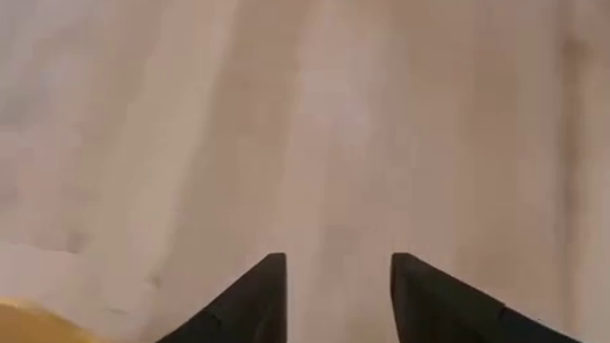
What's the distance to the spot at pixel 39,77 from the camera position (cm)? 27.0 centimeters
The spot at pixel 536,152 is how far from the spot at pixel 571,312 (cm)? 7.9 centimeters
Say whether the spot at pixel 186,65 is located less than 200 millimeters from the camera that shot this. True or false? false
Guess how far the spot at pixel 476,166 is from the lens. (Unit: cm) 22.4 centimeters
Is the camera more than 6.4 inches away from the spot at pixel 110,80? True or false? true
